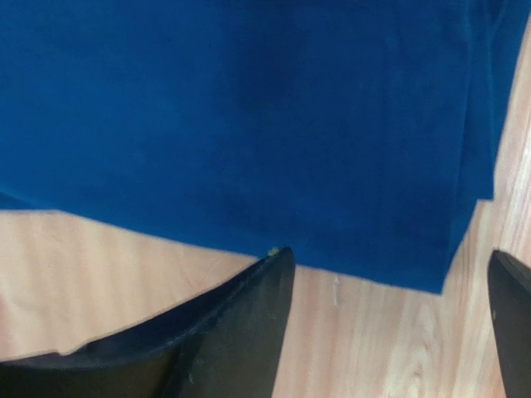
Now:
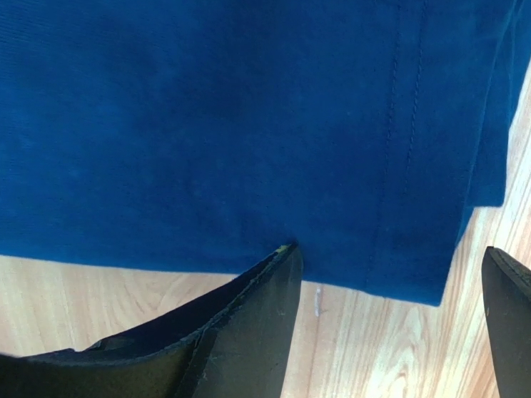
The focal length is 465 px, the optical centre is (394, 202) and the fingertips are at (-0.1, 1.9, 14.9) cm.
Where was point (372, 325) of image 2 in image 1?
[387, 319]
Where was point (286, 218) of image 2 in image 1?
[299, 207]
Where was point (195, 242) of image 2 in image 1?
[227, 224]
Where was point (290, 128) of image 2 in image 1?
[301, 123]
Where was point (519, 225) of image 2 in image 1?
[523, 228]
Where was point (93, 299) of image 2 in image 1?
[155, 273]
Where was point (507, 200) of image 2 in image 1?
[508, 202]
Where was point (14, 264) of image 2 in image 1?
[100, 238]
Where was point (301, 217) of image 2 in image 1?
[311, 206]
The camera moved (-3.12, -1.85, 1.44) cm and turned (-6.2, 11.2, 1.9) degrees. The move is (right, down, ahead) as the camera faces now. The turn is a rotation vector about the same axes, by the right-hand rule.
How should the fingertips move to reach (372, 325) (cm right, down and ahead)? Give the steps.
Match in image 1: (387, 319)
Lens distortion: small
Without the rotation = (387, 319) rotated by (6.2, -11.2, -1.9) degrees = (299, 270)
Shift in x = 299 - 372 = -73 px
Pixels from centre = 299 - 394 = -95 px
Depth = (focal length * move right - pixels from centre * move ahead) / shift = (465 * (-3.12) - (-95) * 1.44) / (-73) = (-1450.8 - (-136.8)) / (-73) = -1314 / (-73) = 18.0 cm
Right of the camera = (x - centre x) * depth / focal length = (372 - 394) * 18.0 / 465 = -0.9 cm
Down from the camera = (y - centre y) * depth / focal length = (325 - 202) * 18.0 / 465 = 4.8 cm
Offset = (right, down, depth) - fingertips = (-0.9, 4.8, 18.0) - (-0.1, 1.9, 14.9) = (-0.8, 2.9, 3.1) cm
Between the fingers? no
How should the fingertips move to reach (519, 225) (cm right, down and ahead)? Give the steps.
Match in image 1: (523, 228)
Lens distortion: small
Without the rotation = (523, 228) rotated by (6.2, -11.2, -1.9) degrees = (429, 175)
Shift in x = 429 - 519 = -90 px
Pixels from centre = 429 - 394 = 35 px
Depth = (focal length * move right - pixels from centre * move ahead) / shift = (465 * (-3.12) - 35 * 1.44) / (-90) = (-1450.8 - 50.4) / (-90) = -1501.2 / (-90) = 16.7 cm
Right of the camera = (x - centre x) * depth / focal length = (519 - 394) * 16.7 / 465 = 4.5 cm
Down from the camera = (y - centre y) * depth / focal length = (225 - 202) * 16.7 / 465 = 0.8 cm
Offset = (right, down, depth) - fingertips = (4.5, 0.8, 16.7) - (-0.1, 1.9, 14.9) = (4.6, -1.1, 1.8) cm
Between the fingers? no
